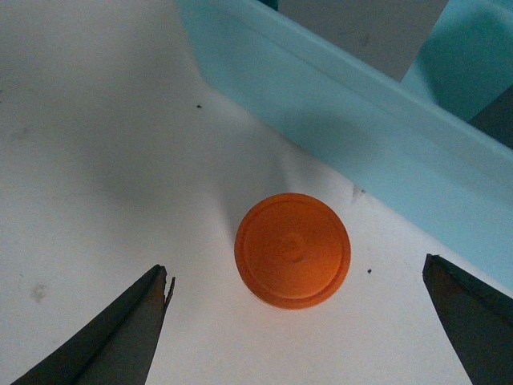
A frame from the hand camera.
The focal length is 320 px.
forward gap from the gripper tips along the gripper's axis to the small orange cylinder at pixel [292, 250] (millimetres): 22
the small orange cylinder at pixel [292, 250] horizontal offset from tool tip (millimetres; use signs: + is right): +6
